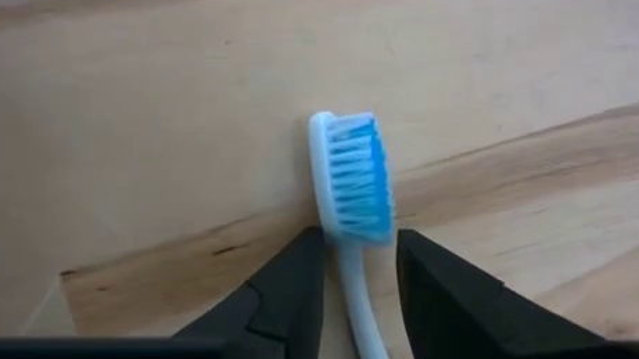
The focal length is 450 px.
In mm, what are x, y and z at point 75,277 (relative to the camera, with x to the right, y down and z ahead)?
(-52, 21, 96)

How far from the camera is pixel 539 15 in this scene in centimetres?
12.6

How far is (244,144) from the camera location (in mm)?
105

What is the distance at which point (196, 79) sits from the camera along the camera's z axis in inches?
4.02

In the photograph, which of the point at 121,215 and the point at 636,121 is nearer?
the point at 121,215

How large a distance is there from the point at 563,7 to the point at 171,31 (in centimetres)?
11.0

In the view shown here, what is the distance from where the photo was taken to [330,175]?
0.10 meters

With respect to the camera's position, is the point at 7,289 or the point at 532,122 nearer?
the point at 7,289

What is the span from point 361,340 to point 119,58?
0.09 meters

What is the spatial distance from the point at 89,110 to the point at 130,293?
4.1 centimetres

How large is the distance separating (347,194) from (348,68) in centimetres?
3.3

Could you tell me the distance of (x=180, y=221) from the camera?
4.01 inches

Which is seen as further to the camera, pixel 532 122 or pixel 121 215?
pixel 532 122

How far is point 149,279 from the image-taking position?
100 millimetres

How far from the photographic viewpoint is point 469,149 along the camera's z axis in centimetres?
12.1

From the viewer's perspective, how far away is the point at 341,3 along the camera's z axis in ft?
0.36

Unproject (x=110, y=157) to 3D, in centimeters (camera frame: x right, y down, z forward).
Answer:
(-4.6, -0.5, 9.7)

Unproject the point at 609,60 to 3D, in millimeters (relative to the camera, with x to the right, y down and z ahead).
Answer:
(87, -36, 133)

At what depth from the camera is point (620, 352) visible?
3.8cm

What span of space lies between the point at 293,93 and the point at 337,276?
46 mm

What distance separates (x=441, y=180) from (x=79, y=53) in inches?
3.60
